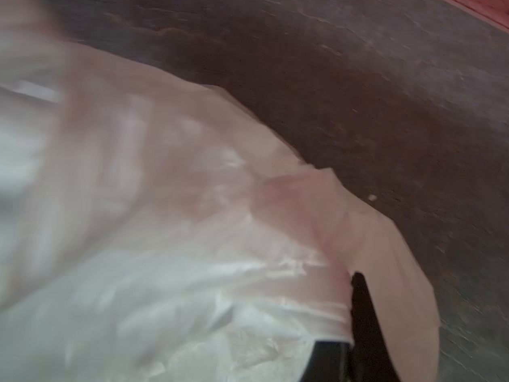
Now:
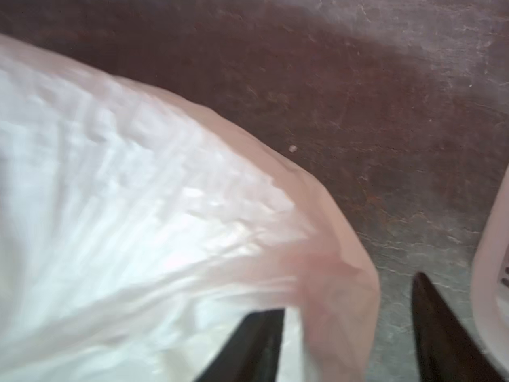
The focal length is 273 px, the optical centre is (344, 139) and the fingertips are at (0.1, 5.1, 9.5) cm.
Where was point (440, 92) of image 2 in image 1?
out of view
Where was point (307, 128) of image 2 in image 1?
[389, 181]
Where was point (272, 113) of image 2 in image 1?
[357, 156]
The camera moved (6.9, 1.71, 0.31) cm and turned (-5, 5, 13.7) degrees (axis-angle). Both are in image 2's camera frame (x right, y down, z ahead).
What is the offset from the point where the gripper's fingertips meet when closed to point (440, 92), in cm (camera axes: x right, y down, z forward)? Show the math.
Match in image 1: out of view, so can't triangulate
Depth by eye ≈ 30.7 cm
Right of the camera ≈ 10.9 cm
Down from the camera ≈ -4.9 cm
Offset = (right, down, depth) - fingertips = (10.9, -4.9, 30.7) - (0.1, 5.1, 9.5) = (10.8, -10.0, 21.2) cm
Would the fingertips close on that exact spot? no
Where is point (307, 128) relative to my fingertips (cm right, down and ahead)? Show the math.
Match in image 1: (389, 181)
Lens distortion: small
Corrected for the turn = (389, 181) rotated by (5, -5, -13.7) degrees = (370, 148)
Parallax in x = 370 - 307 = 63 px
Pixels from centre = 370 - 344 = 26 px
Depth = (focal length * move right - pixels from centre * move ahead) / parallax = (273 * 6.9 - 26 * 0.31) / 63 = (1883.7 - 8.06) / 63 = 1875.64 / 63 = 29.8 cm
Right of the camera ≈ -4.0 cm
Down from the camera ≈ -1.0 cm
Offset = (right, down, depth) - fingertips = (-4.0, -1.0, 29.8) - (0.1, 5.1, 9.5) = (-4.1, -6.1, 20.3) cm
Would the fingertips close on that exact spot? no
